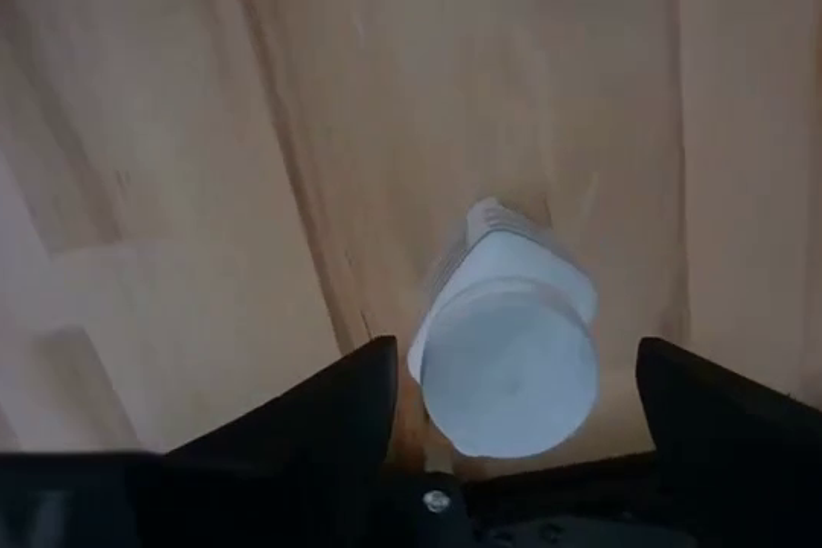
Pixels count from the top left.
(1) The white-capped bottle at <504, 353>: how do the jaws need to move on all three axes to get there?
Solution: 0.5 cm left, 0.5 cm up and 0.4 cm back
